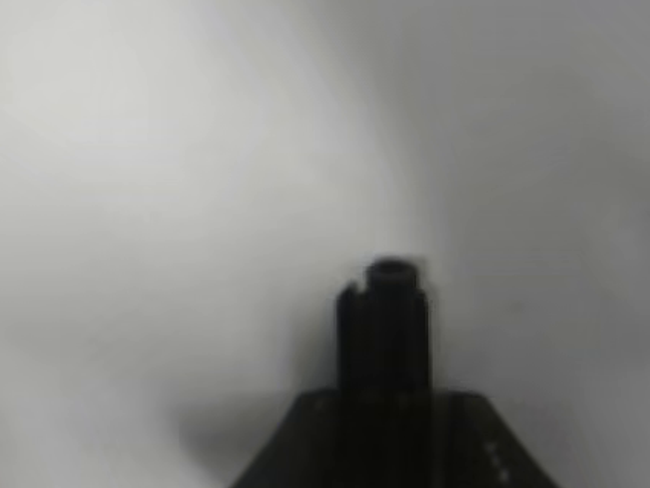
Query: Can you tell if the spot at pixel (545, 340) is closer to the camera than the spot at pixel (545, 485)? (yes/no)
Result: No.
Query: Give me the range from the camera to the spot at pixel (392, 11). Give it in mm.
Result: 96 millimeters.
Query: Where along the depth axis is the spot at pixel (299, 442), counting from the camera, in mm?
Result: 99 millimeters.
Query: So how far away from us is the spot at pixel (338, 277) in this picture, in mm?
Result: 109 millimeters.
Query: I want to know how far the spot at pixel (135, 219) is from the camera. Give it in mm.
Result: 108 millimeters.
